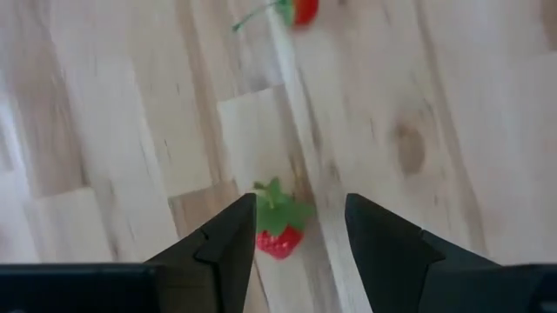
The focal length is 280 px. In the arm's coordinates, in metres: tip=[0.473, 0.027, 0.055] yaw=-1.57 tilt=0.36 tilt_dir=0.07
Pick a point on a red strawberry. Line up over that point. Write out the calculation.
Red strawberry: pixel (279, 246)
Going straight down, the gripper lands at: (300, 191)
Error right in the picture ≈ -0.012 m
Error up in the picture ≈ -0.030 m
Picture right, in the arm's axes = (cos(yaw), sin(yaw)) = (cos(-1.57), sin(-1.57)) = (0.001, -1.000)
Picture up, in the arm's axes = (-sin(yaw), cos(yaw)) = (1.000, 0.001)
Move = error right × picture right + error up × picture up = -0.012 × (0.001, -1.000) + (-0.030) × (1.000, 0.001) = (-0.030, 0.012) m
Target = tip + move = (0.473, 0.027) + (-0.030, 0.012) = (0.443, 0.039) m
Distance to move = √((-0.030)² + 0.012²) = 0.032 m
Lined up to begin with (within 0.02 m)? 0.032 ≥ 0.02, so no
